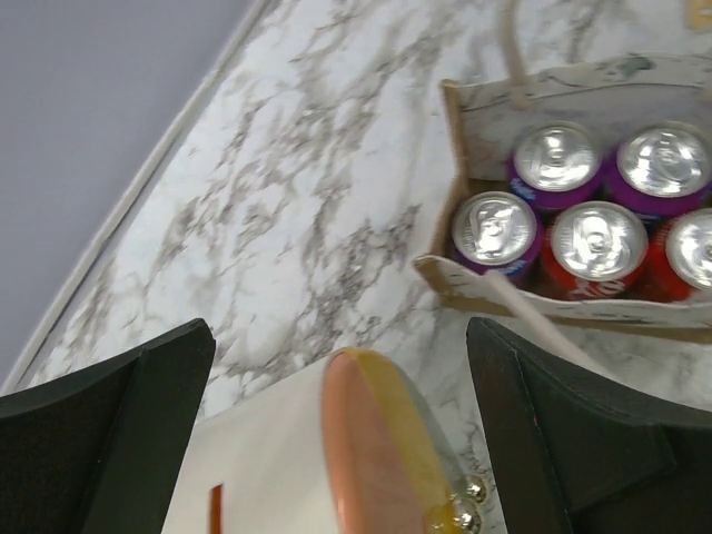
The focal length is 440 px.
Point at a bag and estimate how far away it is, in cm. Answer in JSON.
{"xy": [616, 95], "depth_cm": 29.0}
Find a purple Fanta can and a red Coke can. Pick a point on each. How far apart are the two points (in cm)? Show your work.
Purple Fanta can: pixel (659, 172), depth ~ 27.8 cm
Red Coke can: pixel (596, 239), depth ~ 27.8 cm
Gap in the image plane ~ 5.9 cm
Depth gap = 27.8 - 27.8 = 0.0 cm
Straight-line distance = sqrt(gap in the image plane**2 + depth gap**2) = sqrt(5.9**2 + 0.0**2) = 5.9 cm
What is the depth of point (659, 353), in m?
0.352
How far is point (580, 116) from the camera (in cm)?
31.5
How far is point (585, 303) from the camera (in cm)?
25.3
